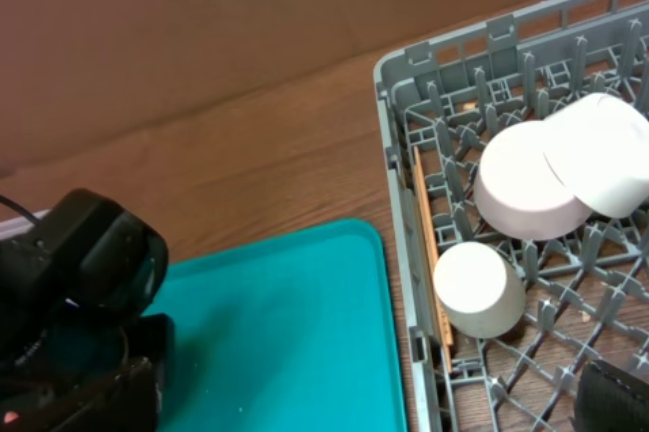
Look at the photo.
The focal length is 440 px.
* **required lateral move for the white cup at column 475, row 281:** Right.
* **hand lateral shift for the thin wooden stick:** 6.2 centimetres right.
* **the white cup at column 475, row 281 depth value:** 33.8 centimetres.
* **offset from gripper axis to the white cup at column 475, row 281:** 8.3 centimetres right, then 11.2 centimetres down.
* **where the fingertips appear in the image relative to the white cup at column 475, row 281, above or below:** Below.
